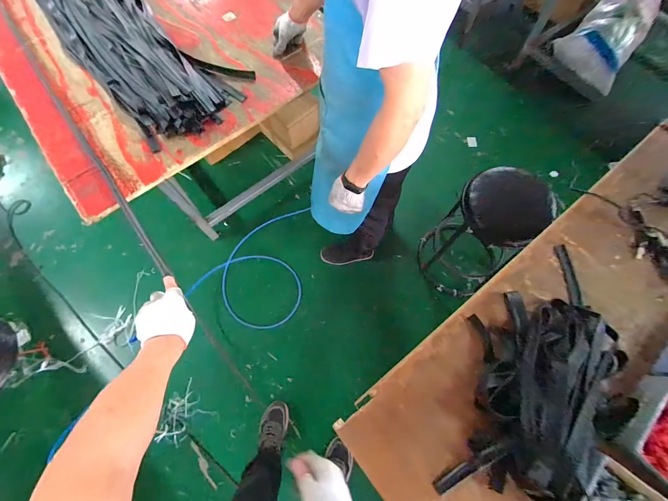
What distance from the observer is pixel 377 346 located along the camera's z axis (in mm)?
1441

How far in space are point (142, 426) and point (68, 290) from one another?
1445mm

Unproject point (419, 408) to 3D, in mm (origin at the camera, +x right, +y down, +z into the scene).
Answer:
(168, 311, 594)

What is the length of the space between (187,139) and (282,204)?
0.749m

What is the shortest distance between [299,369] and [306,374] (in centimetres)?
4.1

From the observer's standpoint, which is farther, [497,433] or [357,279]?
[357,279]

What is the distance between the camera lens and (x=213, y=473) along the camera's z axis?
1.162 m

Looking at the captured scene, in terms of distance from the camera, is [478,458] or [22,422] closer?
[478,458]

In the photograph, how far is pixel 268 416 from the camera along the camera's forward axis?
122.9 cm

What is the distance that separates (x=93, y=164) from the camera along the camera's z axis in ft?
2.655

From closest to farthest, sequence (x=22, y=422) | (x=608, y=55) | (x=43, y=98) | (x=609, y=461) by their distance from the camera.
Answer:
1. (x=609, y=461)
2. (x=43, y=98)
3. (x=22, y=422)
4. (x=608, y=55)

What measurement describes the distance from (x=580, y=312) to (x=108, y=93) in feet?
4.363

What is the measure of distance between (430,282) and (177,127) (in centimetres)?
118.8

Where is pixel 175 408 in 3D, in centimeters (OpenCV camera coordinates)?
(-65.8, 65.3, 125.3)

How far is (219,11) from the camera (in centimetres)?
106.7

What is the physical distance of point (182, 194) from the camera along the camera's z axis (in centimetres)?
136.5

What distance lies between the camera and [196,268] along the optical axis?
1.420 metres

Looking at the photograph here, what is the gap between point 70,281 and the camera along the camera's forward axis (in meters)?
1.446

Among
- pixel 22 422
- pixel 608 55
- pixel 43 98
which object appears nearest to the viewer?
pixel 43 98

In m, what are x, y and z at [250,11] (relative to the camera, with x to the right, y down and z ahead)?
(-0.292, -0.835, 1.056)

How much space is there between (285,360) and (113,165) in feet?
3.184

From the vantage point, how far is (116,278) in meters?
1.480

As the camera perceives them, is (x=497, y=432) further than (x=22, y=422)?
No
